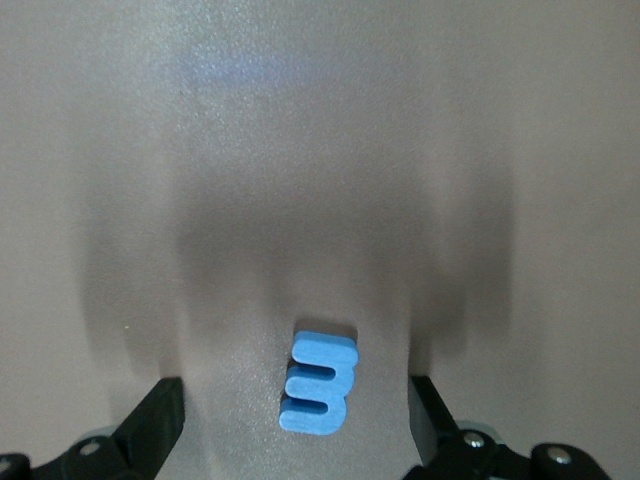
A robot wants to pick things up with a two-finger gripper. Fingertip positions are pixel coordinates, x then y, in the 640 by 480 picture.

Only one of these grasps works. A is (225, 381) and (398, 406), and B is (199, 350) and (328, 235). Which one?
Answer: A

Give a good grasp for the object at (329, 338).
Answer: [[255, 367], [376, 388]]

